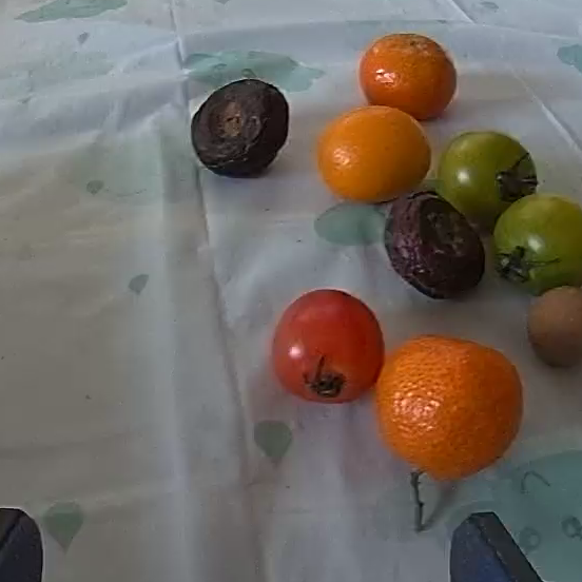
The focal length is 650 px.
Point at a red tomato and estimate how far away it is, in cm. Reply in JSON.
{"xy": [326, 346], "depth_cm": 16.7}
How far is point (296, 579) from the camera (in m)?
0.156
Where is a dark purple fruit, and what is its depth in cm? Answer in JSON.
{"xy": [238, 132], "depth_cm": 23.0}
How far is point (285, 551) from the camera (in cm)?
16.0
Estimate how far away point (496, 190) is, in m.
0.204
